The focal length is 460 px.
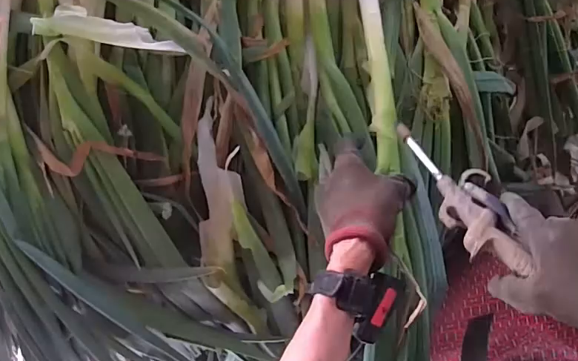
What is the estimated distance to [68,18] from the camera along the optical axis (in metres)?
0.452

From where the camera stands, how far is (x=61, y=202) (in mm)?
566

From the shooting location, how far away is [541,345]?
45.3 cm

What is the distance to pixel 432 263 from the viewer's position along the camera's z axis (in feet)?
1.637

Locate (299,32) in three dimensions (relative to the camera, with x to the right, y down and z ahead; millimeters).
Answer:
(13, -207, 615)

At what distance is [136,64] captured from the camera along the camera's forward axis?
1.838 feet

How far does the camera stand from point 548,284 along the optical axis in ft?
1.005

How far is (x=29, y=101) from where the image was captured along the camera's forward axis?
569 mm

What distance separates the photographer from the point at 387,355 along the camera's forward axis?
18.88 inches

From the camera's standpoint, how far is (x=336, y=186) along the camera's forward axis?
0.454m
